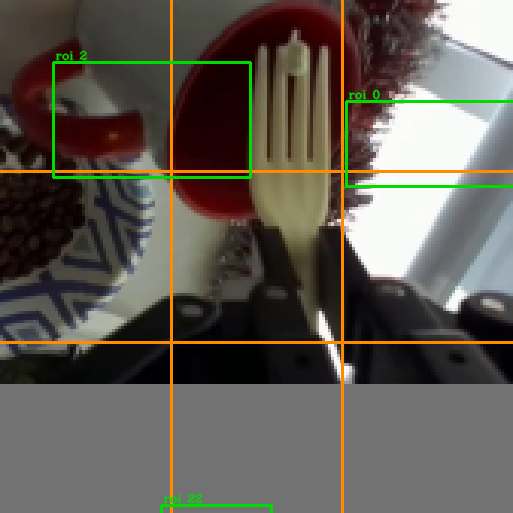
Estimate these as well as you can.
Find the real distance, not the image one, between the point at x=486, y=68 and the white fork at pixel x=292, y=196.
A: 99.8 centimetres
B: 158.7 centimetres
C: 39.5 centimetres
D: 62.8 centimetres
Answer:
C
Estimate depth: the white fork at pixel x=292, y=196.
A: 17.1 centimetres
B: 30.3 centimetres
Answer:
A
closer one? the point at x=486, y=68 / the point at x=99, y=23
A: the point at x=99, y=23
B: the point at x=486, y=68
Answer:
A
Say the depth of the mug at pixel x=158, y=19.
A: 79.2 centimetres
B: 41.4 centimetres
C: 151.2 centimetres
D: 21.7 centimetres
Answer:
D
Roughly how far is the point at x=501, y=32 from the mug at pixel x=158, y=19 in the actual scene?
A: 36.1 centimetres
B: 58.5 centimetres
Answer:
A
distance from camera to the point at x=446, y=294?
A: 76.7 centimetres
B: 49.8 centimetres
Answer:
B
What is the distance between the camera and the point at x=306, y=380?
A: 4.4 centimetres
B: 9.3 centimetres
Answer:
B
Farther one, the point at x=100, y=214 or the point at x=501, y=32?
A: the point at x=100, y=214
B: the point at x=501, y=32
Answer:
B
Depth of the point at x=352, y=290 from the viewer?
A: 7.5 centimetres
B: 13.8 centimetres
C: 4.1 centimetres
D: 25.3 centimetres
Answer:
B
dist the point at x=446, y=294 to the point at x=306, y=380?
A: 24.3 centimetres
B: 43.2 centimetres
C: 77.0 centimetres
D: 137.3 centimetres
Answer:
B
